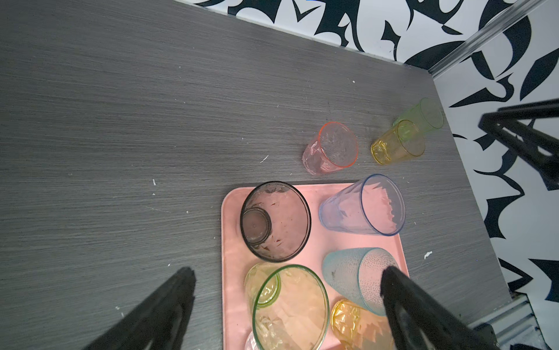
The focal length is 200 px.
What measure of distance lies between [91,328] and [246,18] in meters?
0.613

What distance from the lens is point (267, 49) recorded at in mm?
475

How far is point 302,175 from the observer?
409 millimetres

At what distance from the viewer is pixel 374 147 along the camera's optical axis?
48.6 centimetres

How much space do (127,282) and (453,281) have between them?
0.665 meters

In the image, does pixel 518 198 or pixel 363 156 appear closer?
pixel 363 156

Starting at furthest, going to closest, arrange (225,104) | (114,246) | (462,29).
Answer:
(462,29) → (225,104) → (114,246)

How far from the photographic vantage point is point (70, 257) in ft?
0.822

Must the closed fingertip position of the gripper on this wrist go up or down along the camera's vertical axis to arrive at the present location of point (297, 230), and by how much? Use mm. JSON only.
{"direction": "down", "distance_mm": 25}

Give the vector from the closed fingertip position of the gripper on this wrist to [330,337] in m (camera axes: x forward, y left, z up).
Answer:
(0.241, -0.075, -0.223)

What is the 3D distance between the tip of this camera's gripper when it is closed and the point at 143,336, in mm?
55

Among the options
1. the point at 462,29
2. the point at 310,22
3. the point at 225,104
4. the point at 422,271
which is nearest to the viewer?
the point at 225,104

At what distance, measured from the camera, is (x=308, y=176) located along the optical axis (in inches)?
16.31

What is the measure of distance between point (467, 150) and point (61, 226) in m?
1.028

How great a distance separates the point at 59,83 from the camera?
300 mm

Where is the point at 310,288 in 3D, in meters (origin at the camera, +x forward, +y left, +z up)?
(0.230, -0.028, -0.133)

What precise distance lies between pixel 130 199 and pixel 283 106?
1.056 ft

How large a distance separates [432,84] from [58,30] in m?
0.991

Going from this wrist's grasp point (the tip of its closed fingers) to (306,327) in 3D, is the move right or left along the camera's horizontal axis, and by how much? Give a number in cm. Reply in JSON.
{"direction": "right", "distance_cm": 2.3}

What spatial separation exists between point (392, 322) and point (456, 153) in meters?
0.762

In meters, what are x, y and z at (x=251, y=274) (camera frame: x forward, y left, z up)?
(0.282, 0.051, -0.145)

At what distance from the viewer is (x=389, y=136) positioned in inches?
17.21

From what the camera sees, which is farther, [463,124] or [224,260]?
[463,124]

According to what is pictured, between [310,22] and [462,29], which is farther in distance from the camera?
[462,29]

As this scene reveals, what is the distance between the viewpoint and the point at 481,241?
0.556 metres

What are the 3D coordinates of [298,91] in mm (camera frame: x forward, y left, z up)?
(471, -28, 171)

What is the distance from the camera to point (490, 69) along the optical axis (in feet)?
2.049
